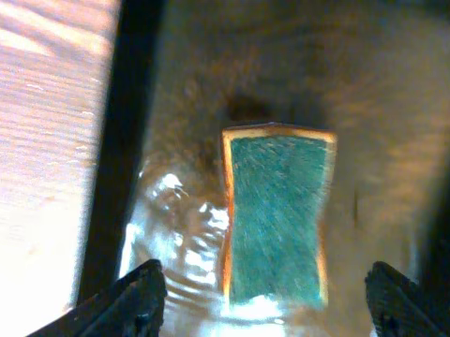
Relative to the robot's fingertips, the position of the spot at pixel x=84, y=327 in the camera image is lower.
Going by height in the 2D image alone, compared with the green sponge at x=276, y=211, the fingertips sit lower.
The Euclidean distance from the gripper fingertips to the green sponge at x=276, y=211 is 5.2 centimeters.
